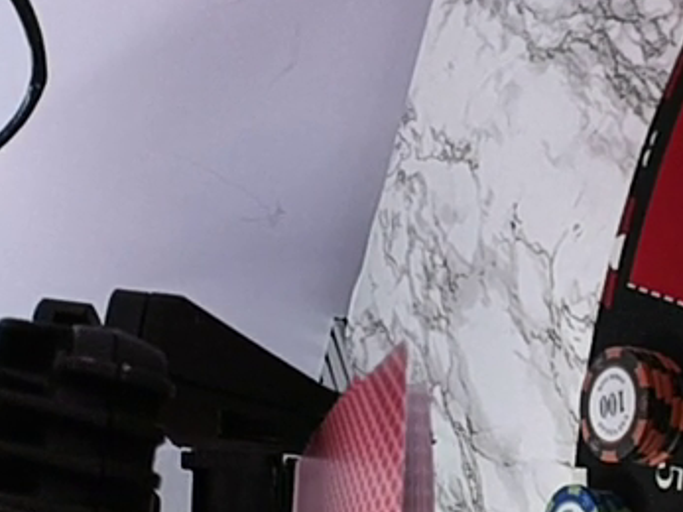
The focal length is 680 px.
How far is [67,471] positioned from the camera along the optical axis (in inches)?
2.41

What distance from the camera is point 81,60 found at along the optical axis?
565 mm

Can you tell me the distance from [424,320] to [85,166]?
356mm

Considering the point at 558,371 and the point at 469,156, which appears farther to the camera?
the point at 469,156

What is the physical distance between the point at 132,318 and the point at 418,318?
335 millimetres

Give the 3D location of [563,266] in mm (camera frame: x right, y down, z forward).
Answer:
(100, 4, 296)

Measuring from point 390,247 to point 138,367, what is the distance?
1.585 ft

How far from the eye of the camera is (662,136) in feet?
0.774

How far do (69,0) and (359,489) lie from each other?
551mm

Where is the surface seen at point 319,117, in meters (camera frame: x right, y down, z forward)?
(-0.021, -0.127, 0.616)

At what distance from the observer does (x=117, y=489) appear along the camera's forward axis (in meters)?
0.064

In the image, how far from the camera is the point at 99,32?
55.7 cm

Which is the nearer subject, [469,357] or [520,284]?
[520,284]

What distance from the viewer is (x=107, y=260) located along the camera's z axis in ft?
2.138

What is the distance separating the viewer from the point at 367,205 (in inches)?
25.91

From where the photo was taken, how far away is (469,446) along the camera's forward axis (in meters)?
0.359

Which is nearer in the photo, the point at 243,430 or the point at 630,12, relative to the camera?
the point at 243,430

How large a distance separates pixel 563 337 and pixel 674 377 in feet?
0.279

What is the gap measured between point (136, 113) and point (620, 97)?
44.8 centimetres

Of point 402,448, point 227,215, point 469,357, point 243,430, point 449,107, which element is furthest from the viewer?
point 227,215

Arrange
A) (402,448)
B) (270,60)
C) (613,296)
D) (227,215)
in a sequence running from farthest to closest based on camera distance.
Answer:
(227,215), (270,60), (613,296), (402,448)

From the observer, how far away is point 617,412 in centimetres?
21.2

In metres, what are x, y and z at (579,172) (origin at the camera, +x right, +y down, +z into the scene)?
(0.107, -0.040, 0.296)
